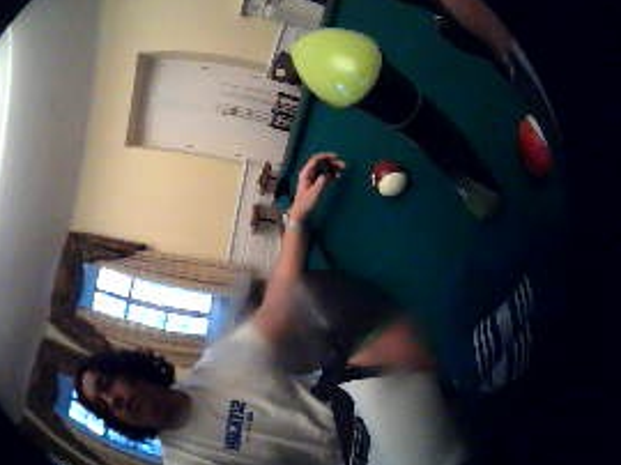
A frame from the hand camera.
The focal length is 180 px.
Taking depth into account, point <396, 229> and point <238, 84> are 3.0 m apart.
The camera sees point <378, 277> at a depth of 0.3 m.
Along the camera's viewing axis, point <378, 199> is 0.3 m out.
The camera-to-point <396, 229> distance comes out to 0.3 m.
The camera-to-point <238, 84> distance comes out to 2.0 m.
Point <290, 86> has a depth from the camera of 2.2 m.
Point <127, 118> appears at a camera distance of 1.4 m.
